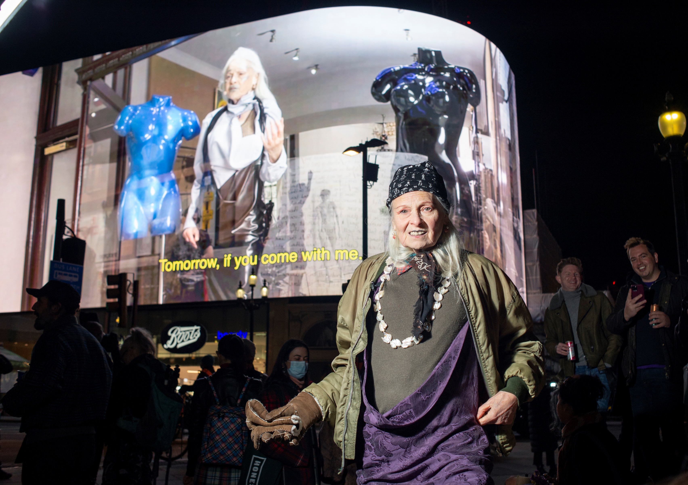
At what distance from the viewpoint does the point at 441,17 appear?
26984mm

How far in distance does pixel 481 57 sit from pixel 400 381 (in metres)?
27.0

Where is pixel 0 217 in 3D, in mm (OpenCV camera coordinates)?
(-18153, -1302, 30906)

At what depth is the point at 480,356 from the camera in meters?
2.45

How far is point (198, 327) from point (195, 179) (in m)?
7.86

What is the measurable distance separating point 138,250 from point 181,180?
364 centimetres

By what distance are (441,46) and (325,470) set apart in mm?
23703

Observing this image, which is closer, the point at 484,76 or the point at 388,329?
the point at 388,329

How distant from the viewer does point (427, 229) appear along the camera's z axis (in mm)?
2682

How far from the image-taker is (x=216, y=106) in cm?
2608

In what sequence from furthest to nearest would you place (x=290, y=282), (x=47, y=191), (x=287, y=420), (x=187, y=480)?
(x=47, y=191)
(x=290, y=282)
(x=187, y=480)
(x=287, y=420)

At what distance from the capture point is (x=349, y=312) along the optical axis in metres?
2.73

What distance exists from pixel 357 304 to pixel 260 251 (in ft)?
70.3

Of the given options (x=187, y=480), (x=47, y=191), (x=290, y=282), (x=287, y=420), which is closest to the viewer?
(x=287, y=420)

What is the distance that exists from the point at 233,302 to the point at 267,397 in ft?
71.6

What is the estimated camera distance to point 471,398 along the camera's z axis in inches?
96.7

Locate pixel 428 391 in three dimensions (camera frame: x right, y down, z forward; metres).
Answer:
(0.35, 0.61, 2.40)

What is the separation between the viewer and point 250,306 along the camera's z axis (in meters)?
22.7

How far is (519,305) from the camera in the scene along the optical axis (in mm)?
2617

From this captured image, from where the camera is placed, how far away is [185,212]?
25281 mm

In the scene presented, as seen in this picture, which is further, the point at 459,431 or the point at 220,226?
the point at 220,226

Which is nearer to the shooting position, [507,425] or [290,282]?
[507,425]

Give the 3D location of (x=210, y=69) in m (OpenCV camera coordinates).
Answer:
(-6.11, -7.97, 26.84)
